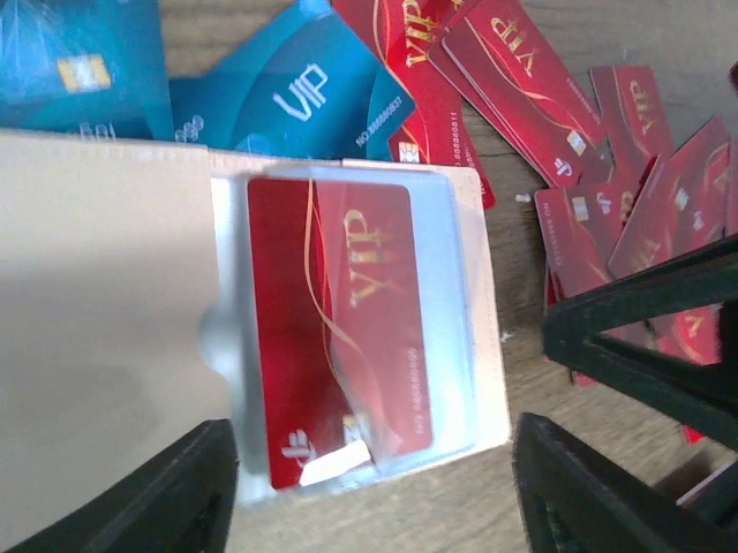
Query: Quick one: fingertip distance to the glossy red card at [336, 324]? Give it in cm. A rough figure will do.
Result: Distance from the claw tips to the glossy red card at [336, 324] is estimated at 4 cm.
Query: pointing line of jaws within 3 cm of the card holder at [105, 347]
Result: No
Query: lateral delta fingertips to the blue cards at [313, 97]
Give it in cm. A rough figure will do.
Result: The sideways correction needed to align the end effector with the blue cards at [313, 97] is 2 cm to the left.
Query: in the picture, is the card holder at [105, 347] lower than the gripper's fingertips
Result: No.
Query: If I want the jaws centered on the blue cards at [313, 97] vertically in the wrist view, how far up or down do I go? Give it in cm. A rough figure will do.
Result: The gripper's vertical error to the blue cards at [313, 97], expressed in its own frame, is 6 cm up.
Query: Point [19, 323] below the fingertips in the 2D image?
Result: No.
